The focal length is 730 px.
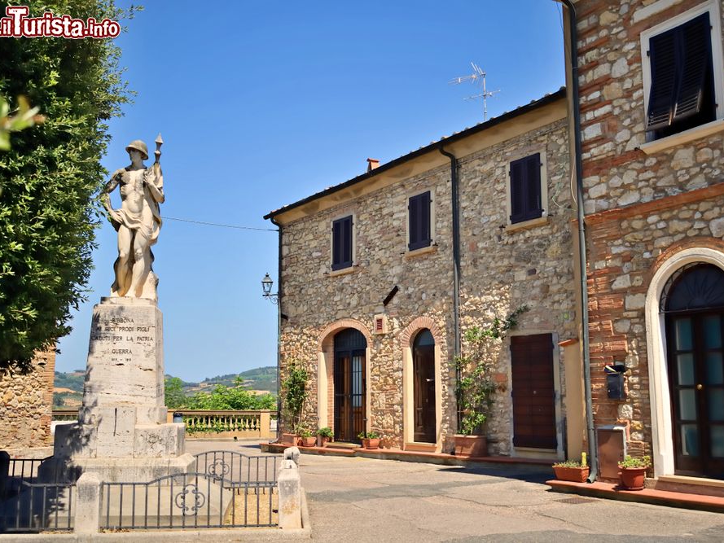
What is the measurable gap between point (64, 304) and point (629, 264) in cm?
747

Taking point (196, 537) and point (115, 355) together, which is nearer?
point (196, 537)

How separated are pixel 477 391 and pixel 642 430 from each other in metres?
4.97

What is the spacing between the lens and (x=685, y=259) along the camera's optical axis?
31.1ft

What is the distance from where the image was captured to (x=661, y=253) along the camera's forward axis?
979 centimetres

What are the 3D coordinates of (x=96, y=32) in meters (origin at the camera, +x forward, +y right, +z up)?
(8.37, -3.05, 2.75)

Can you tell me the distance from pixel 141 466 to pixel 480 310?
8153 mm

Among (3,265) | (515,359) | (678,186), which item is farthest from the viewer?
(515,359)

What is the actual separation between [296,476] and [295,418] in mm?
12378

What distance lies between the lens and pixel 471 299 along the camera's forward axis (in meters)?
15.1

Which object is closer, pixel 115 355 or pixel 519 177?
pixel 115 355

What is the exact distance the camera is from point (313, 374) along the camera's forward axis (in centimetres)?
1942

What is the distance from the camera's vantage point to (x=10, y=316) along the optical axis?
6632 mm

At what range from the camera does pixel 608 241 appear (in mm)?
10471

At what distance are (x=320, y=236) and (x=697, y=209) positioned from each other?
38.8 ft

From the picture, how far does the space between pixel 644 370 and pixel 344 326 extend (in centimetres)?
966

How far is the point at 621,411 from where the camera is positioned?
33.0 ft

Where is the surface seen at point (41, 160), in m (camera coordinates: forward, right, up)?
(6.98, -3.07, 1.06)

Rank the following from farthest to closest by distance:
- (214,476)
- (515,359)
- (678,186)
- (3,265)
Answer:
1. (515,359)
2. (678,186)
3. (214,476)
4. (3,265)

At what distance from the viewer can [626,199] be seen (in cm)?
1025

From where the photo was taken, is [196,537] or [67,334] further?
[67,334]

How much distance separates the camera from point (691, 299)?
9.62 m

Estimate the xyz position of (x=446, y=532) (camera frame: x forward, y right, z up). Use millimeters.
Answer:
(7733, 898, -2771)
